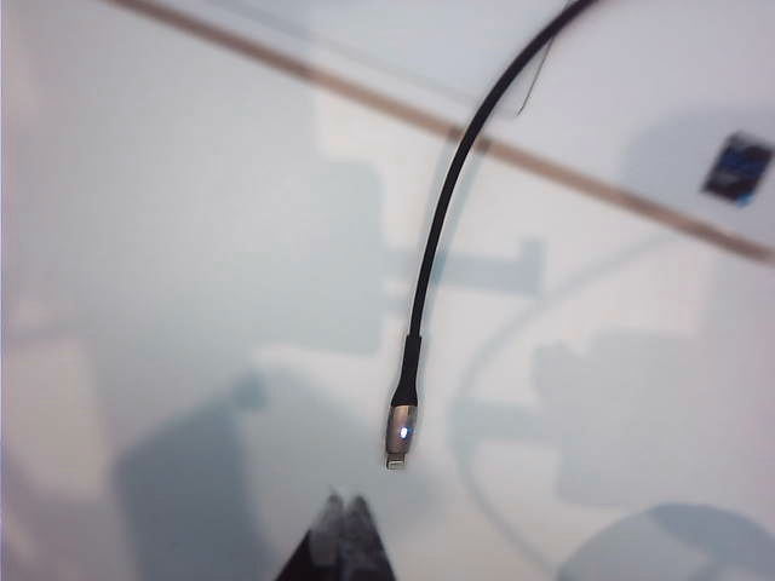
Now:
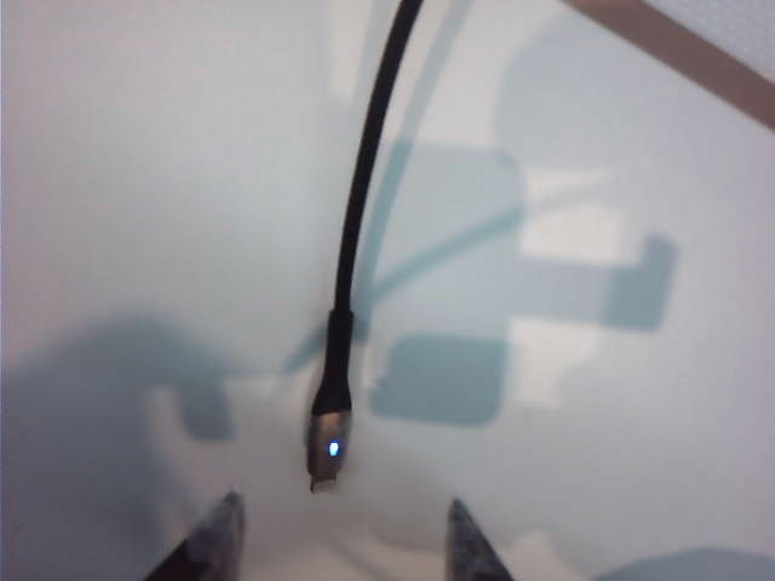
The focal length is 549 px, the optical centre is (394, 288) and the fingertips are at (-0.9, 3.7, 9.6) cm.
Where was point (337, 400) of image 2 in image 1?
[408, 396]
